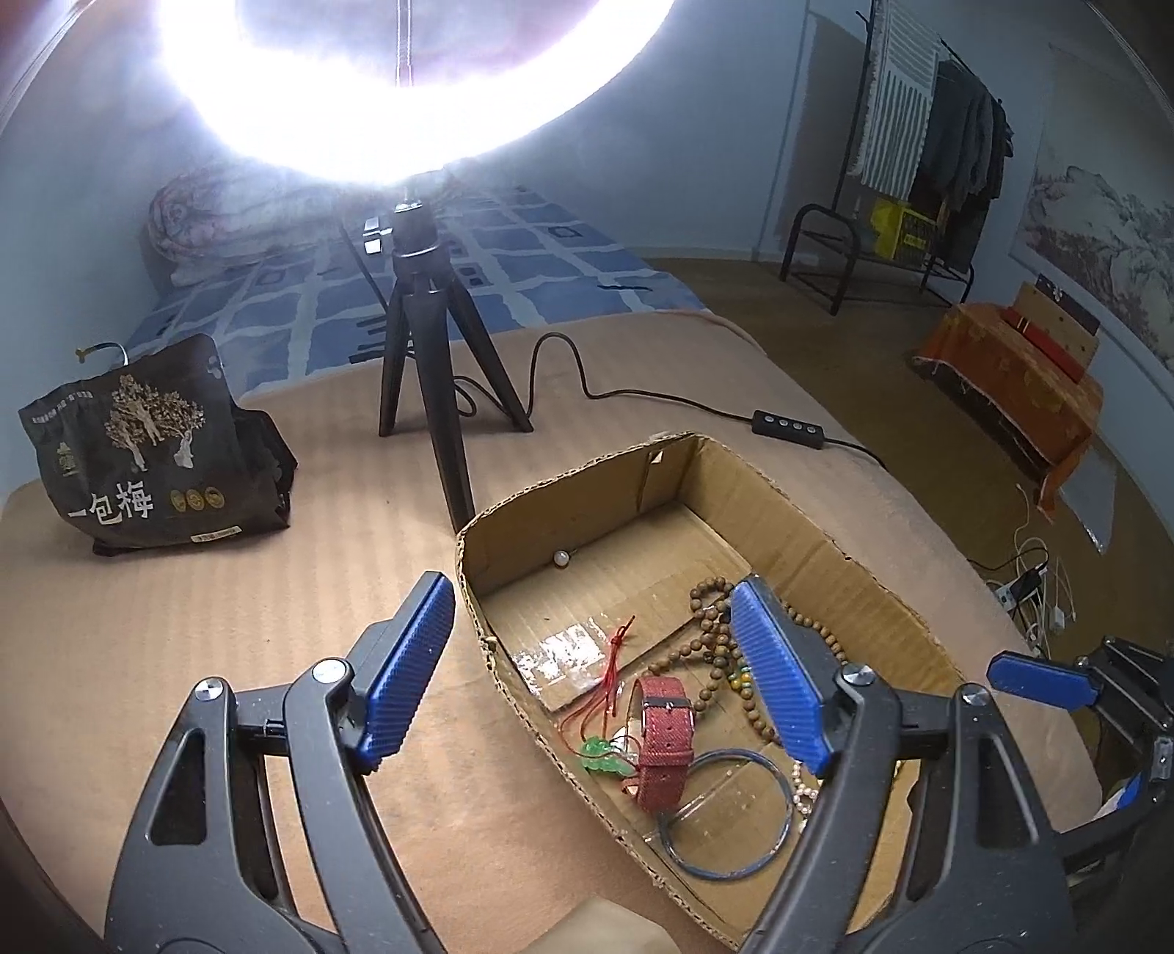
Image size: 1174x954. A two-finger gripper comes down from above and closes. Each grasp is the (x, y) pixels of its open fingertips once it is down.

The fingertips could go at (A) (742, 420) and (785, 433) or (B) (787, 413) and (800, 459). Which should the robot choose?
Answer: B

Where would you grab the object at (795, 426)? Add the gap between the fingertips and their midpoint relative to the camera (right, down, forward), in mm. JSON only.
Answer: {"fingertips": [[744, 420], [829, 445]], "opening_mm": 87, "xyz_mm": [181, -27, 382]}

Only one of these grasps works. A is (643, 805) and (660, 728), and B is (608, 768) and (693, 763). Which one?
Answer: B

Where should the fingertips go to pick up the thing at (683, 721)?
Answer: [[602, 748], [699, 746]]

